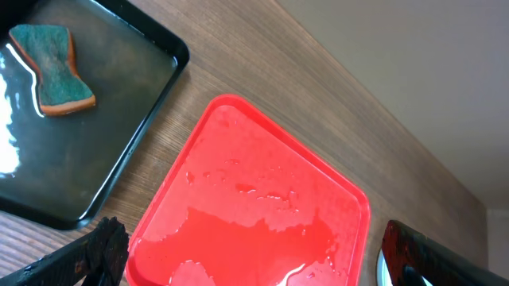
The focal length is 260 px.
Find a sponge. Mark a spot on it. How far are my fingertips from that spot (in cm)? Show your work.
Where the fingertips would meet: pixel (252, 235), depth ≈ 9.5 cm
Sponge: pixel (43, 42), depth ≈ 27.1 cm
Forward = object depth − fingertip depth = 27.1 − 9.5 = 17.6 cm
Right of the fingertips ≈ -22.4 cm
Down from the fingertips ≈ -14.2 cm
Distance = √(forward² + right² + down²) = √(17.6² + (-22.4)² + (-14.2)²) = 31.8 cm
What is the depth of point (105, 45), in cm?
33.3
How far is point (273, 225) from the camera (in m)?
0.425
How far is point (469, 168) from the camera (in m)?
0.769
